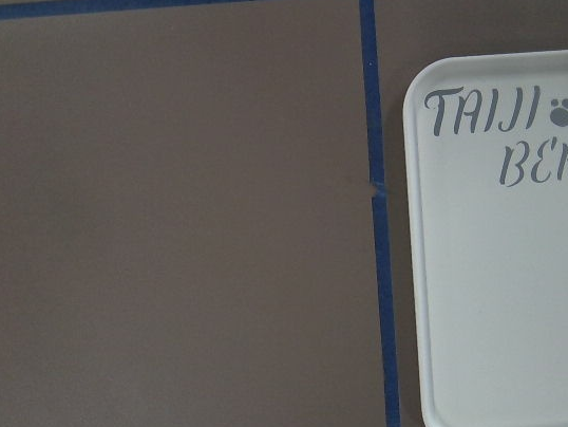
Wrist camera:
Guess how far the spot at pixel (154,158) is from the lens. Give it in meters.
0.336 m

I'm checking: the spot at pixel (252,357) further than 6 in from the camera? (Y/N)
Y

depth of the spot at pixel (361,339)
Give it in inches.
13.1 in

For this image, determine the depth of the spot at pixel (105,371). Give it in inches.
13.4 in

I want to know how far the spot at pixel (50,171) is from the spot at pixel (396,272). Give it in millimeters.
244 mm

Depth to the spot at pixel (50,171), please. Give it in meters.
0.338 m

